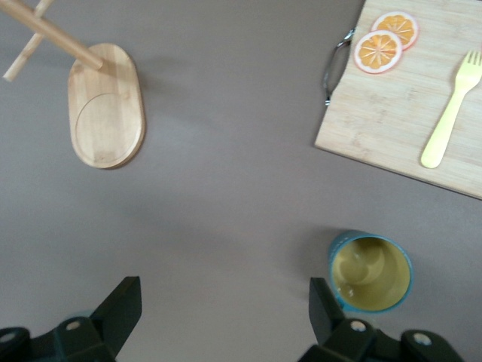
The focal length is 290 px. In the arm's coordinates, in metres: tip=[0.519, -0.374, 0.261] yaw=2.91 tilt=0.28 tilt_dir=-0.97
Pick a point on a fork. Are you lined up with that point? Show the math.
Fork: pixel (450, 108)
Going straight down, the gripper lands at: (275, 244)
Error right in the image: about 0.231 m
Error up in the image: about 0.173 m
Image right, in the arm's axes = (cos(yaw), sin(yaw)) = (cos(2.91), sin(2.91)) = (-0.973, 0.230)
Image up, in the arm's axes = (-sin(yaw), cos(yaw)) = (-0.230, -0.973)
Move = error right * image right + error up * image up = 0.231 * (-0.973, 0.230) + 0.173 * (-0.230, -0.973) = (-0.265, -0.115) m
Target = tip + move = (0.519, -0.374) + (-0.265, -0.115) = (0.254, -0.489) m
Length of the move = sqrt((-0.265)^2 + (-0.115)^2) = 0.289 m
Lined up (within 0.02 m)? 0.289 >= 0.02, so no
